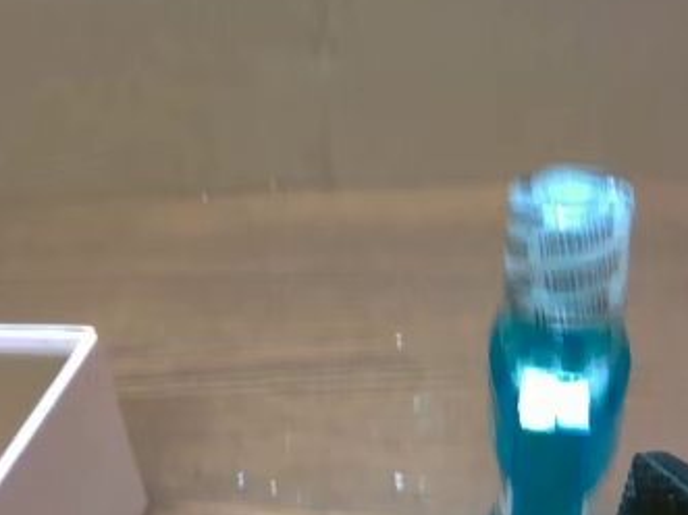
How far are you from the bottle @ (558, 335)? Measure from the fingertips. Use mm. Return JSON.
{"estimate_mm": 110}
